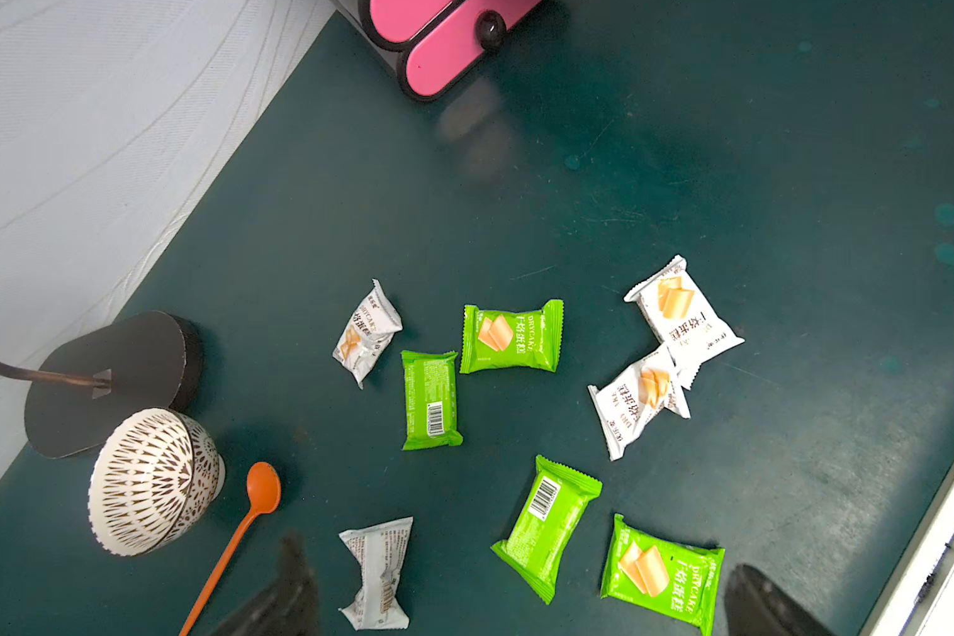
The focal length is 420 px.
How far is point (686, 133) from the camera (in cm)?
36.1
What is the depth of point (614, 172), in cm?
37.0
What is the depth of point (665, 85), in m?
0.376
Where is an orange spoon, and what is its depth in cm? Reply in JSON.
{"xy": [263, 484], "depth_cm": 37.1}
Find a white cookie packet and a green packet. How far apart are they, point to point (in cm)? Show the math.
White cookie packet: pixel (628, 403), depth ≈ 30.9 cm
Green packet: pixel (561, 492), depth ≈ 30.5 cm
Offset across the image ≈ 7.8 cm
Depth offset = 30.9 - 30.5 = 0.4 cm
Distance = sqrt(offset across the image^2 + depth offset^2) = sqrt(7.8^2 + 0.4^2) = 7.8 cm
